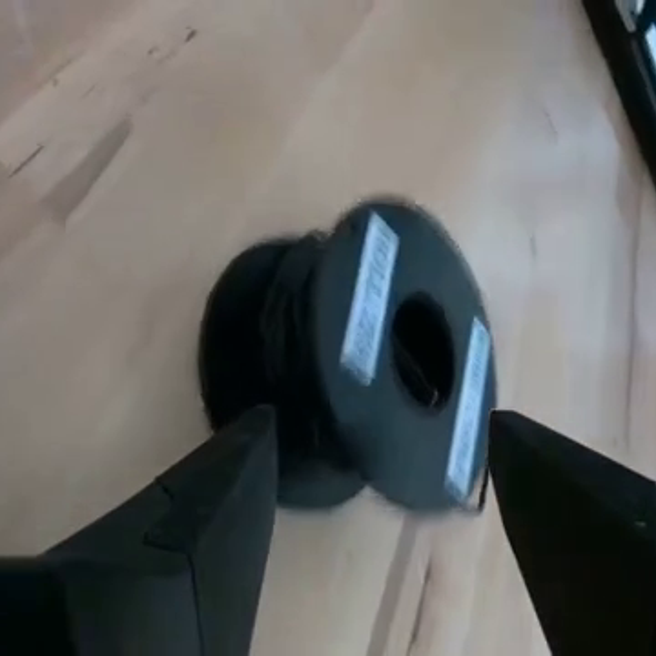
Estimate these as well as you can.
Q1. What's the along-axis gap between the gripper tips and the black spool @ (374, 356) in cm?
A1. 0.6

Q2. How far must the arm move sideways so the gripper is aligned with the black spool @ (374, 356) in cm? Positive means right.
A2. -0.2

